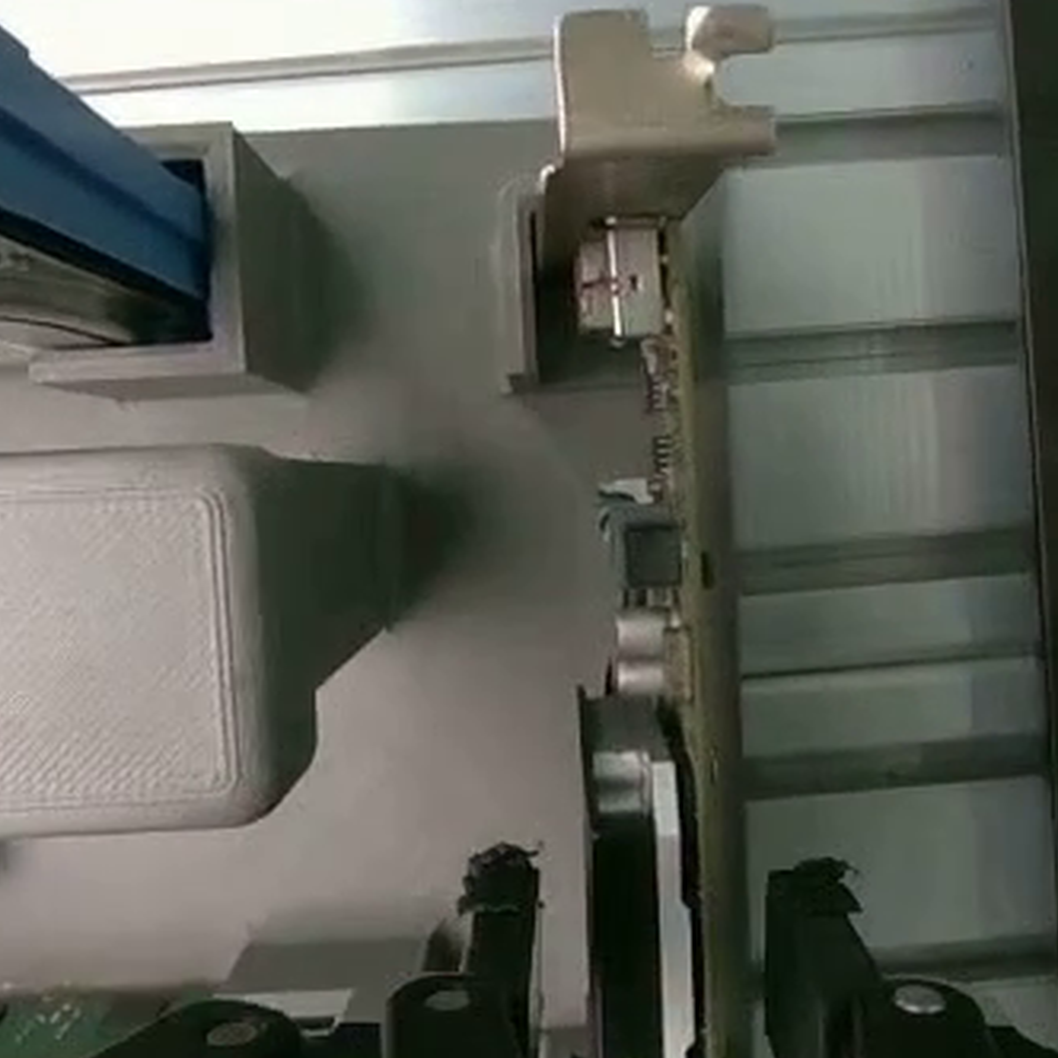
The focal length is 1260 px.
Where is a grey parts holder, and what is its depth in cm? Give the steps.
Pixel: (125, 623)
Opposite edges: (139, 452), (157, 828)
Apparent span = √((157 - 139)² + (828 - 452)²) = 376 px
Physical span ≈ 2.8 cm
Depth = focal length · physical span / apparent span = 1260 · 2.8 / 376 = 9.4 cm
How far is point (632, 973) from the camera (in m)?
0.159
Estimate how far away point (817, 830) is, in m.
0.241
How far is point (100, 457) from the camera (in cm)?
9.2
